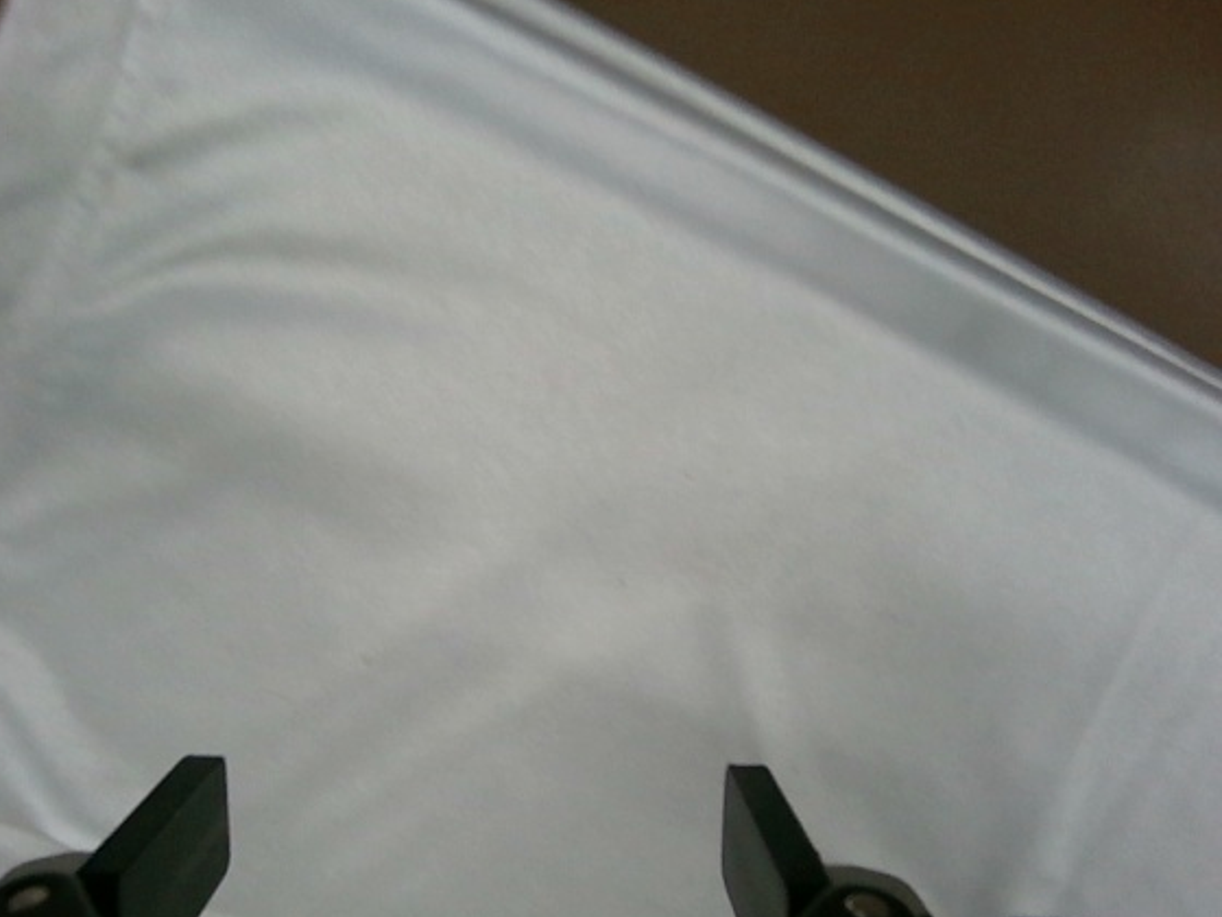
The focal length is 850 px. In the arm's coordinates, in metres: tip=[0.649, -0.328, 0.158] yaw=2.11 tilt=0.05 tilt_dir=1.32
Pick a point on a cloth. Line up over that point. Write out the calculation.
Cloth: pixel (389, 402)
Going straight down, the gripper lands at: (488, 595)
Offset right in the picture ~ -0.035 m
Offset up in the picture ~ 0.074 m
Picture right, in the arm's axes = (cos(yaw), sin(yaw)) = (cos(2.11), sin(2.11)) = (-0.513, 0.858)
Picture up, in the arm's axes = (-sin(yaw), cos(yaw)) = (-0.858, -0.513)
Move = offset right * picture right + offset up * picture up = -0.035 * (-0.513, 0.858) + 0.074 * (-0.858, -0.513) = (-0.046, -0.068) m
Goal = tip + move = (0.649, -0.328) + (-0.046, -0.068) = (0.603, -0.396) m
Distance to move = sqrt((-0.046)**2 + (-0.068)**2) = 0.082 m
Already lined up (within 0.02 m)? 0.082 >= 0.02, so no
